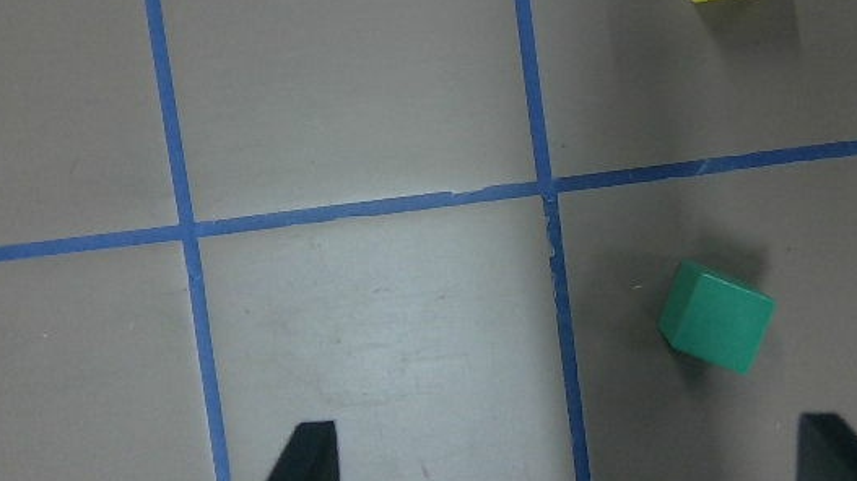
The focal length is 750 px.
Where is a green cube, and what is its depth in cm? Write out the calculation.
Position in the image: (716, 319)
Edge pixels: (667, 299), (764, 338)
Apparent size = sqrt((764 - 667)^2 + (338 - 299)^2) = 105 px
Physical size: about 6.2 cm
Distance from the camera = focal length * physical size / apparent size = 750 * 6.2 / 105 = 44.3 cm
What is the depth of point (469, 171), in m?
0.499
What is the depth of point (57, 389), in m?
0.506
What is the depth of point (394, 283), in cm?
50.3
